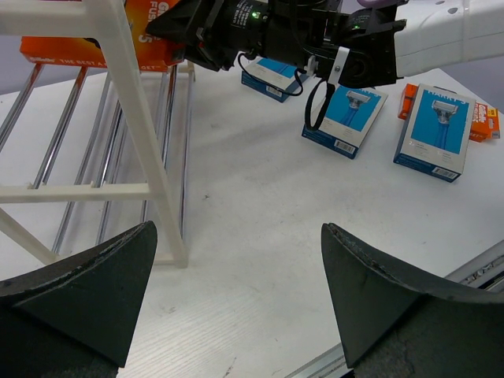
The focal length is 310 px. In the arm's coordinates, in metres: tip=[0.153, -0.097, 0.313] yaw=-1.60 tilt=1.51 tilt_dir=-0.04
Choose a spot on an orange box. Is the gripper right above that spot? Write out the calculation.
Orange box: at (158, 54)
Going straight down, the gripper lands at: (230, 344)
Offset right in the picture ≈ -0.107 m
Offset up in the picture ≈ 0.289 m
Picture right, in the arm's axes = (cos(yaw), sin(yaw)) = (cos(-1.60), sin(-1.60)) = (-0.029, -1.000)
Picture up, in the arm's axes = (-sin(yaw), cos(yaw)) = (1.000, -0.029)
Move = offset right * picture right + offset up * picture up = -0.107 * (-0.029, -1.000) + 0.289 * (1.000, -0.029) = (0.292, 0.099) m
Target = tip + move = (0.153, -0.097) + (0.292, 0.099) = (0.445, 0.002) m
Length of the move = sqrt(0.292^2 + 0.099^2) = 0.308 m
Lined up (within 0.02 m)? 0.308 >= 0.02, so no
